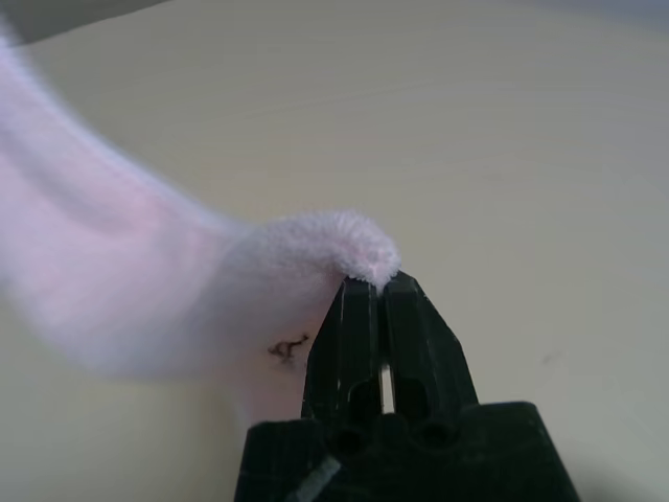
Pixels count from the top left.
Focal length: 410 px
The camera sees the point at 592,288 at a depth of 338 mm.
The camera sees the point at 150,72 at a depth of 485 mm.
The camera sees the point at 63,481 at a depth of 234 mm.
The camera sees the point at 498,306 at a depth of 322 mm.
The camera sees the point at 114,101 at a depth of 447 mm.
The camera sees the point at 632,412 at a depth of 277 mm.
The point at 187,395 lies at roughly 260 mm from the camera.
